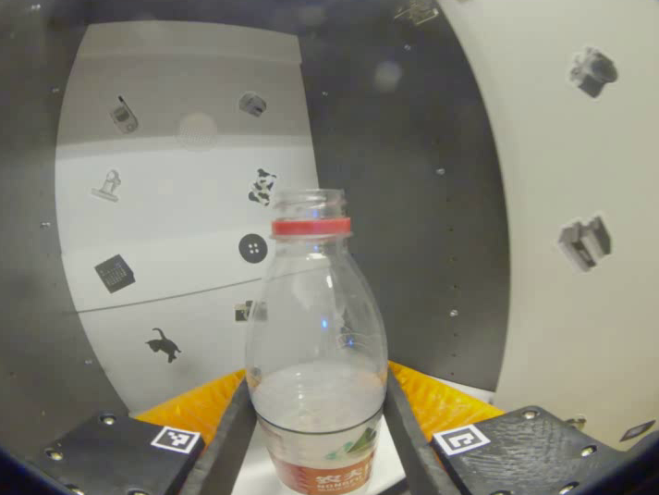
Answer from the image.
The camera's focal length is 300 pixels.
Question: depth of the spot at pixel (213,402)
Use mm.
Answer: About 109 millimeters.

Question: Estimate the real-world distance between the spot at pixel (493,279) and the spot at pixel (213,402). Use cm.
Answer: The distance is about 25.5 centimeters.

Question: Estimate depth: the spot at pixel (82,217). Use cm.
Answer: 24.6 centimeters.

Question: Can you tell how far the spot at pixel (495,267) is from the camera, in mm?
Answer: Roughly 248 millimeters from the viewpoint.

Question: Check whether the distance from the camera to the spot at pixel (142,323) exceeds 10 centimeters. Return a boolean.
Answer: true

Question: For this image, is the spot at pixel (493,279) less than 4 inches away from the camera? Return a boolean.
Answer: false

